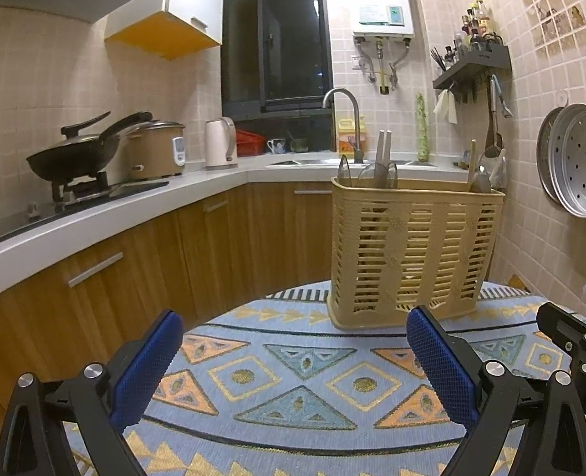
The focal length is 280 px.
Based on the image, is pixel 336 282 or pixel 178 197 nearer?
pixel 336 282

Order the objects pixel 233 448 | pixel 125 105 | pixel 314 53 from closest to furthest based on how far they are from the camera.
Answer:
pixel 233 448 → pixel 125 105 → pixel 314 53

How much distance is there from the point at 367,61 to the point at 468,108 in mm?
619

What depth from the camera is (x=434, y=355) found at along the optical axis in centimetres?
8.4

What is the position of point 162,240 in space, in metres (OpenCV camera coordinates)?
(-0.316, 0.006, 0.631)

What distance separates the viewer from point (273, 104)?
61.93 inches

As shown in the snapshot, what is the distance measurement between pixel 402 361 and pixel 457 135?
4.567ft

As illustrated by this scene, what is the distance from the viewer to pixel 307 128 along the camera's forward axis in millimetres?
1582

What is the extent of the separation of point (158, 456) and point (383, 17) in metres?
1.75

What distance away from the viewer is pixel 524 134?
2.191 ft

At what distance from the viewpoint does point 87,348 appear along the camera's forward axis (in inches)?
15.04

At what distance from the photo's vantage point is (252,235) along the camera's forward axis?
1169 millimetres

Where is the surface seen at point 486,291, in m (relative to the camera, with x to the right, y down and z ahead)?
(0.273, 0.077, 0.325)

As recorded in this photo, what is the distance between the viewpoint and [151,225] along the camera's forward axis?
58.3 centimetres

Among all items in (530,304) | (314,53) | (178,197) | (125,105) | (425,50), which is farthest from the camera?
(314,53)

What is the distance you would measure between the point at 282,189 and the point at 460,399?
104.5cm

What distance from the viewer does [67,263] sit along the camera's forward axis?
1.162ft

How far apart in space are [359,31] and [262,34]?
639 millimetres

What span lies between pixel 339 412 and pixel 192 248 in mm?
675

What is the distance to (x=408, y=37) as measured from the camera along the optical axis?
117.0cm

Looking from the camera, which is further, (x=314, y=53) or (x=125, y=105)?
(x=314, y=53)

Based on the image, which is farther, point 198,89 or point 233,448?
point 198,89

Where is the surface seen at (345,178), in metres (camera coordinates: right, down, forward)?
(0.054, -0.061, 0.281)
